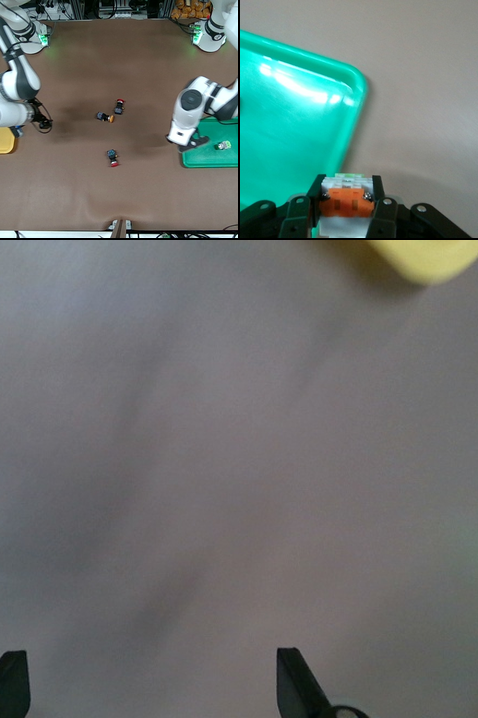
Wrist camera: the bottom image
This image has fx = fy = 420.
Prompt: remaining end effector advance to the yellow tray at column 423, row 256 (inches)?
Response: 2.9

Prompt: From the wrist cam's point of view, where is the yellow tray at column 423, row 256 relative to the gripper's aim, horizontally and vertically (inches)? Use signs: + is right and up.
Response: 5.4, 7.1

